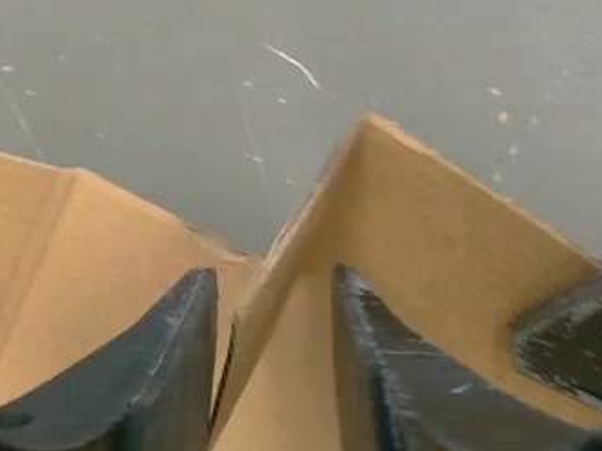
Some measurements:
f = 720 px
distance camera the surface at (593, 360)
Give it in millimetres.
137 millimetres

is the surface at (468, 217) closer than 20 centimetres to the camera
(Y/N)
Y

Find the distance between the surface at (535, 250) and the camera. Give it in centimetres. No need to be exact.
14 centimetres

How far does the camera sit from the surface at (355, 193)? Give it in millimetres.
158 millimetres

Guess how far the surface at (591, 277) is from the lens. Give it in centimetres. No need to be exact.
14 centimetres

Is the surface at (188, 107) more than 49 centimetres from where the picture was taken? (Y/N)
N

